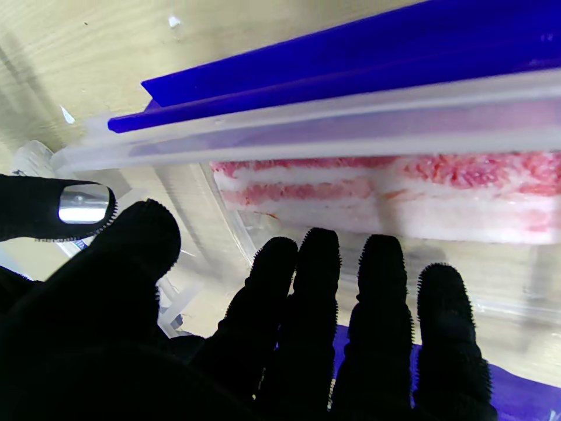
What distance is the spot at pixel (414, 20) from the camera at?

9.4 centimeters

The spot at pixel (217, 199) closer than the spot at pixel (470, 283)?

No

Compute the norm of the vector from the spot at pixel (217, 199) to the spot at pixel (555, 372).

18.1 centimeters

